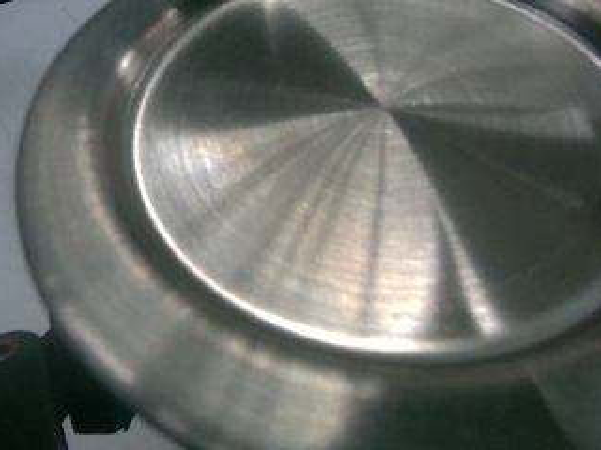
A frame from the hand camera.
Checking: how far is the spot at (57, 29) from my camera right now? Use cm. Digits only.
35.4
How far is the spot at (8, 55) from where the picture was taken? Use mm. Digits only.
330
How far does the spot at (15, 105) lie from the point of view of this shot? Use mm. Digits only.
289
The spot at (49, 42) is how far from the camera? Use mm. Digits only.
341
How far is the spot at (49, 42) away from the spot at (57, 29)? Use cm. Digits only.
2.2
